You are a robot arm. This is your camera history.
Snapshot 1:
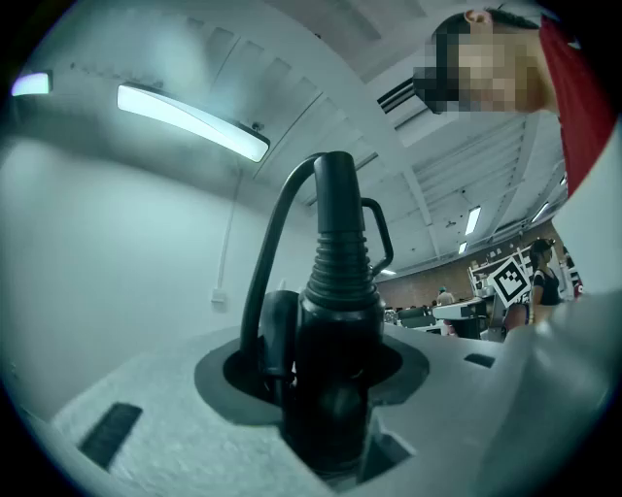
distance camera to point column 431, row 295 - 4.01 m.
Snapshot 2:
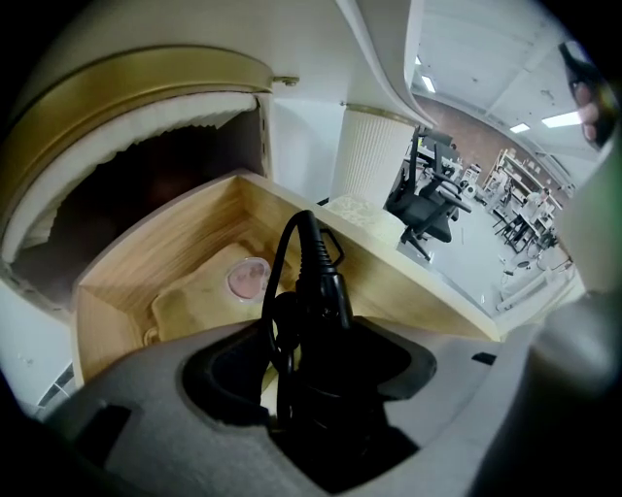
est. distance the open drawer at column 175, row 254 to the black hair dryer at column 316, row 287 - 0.15 m.
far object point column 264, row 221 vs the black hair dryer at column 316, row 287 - Point column 264, row 221.
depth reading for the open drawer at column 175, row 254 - 0.12 m.
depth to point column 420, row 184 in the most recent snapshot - 2.38 m.
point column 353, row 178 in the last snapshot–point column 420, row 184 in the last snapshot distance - 2.88 m.
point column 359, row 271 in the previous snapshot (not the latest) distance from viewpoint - 0.07 m.
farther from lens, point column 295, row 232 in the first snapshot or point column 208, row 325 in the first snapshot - Point column 295, row 232 in the first snapshot.
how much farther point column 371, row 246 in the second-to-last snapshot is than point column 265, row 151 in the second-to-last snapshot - 2.68 m.
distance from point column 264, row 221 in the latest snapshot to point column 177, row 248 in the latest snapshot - 0.10 m.
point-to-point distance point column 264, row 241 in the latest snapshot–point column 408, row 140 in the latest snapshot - 0.63 m.
